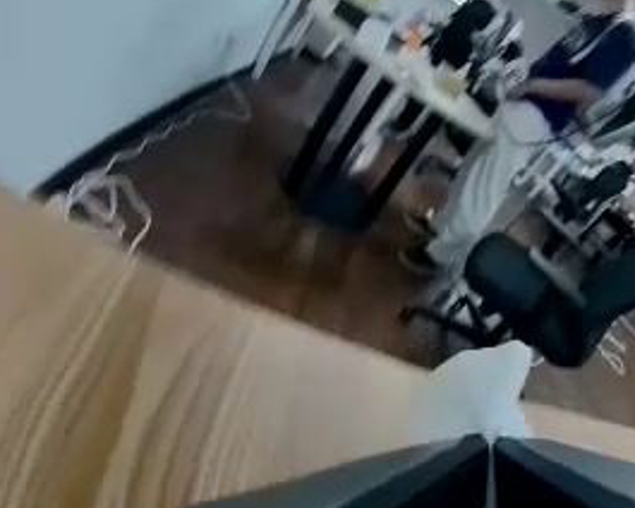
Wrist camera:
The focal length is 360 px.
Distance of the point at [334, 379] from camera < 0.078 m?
Nope.
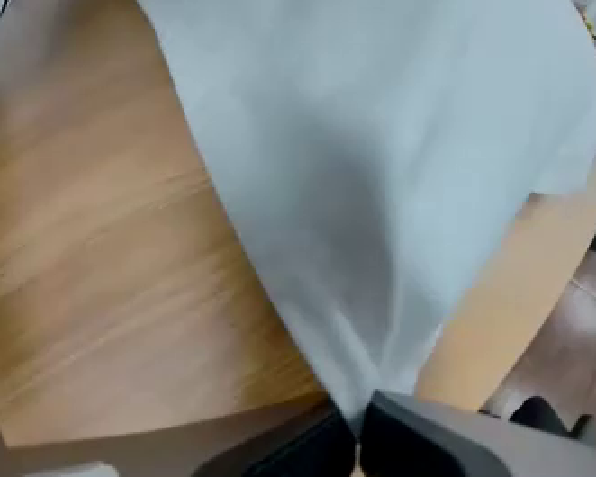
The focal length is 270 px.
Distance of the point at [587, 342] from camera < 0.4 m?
Nope.
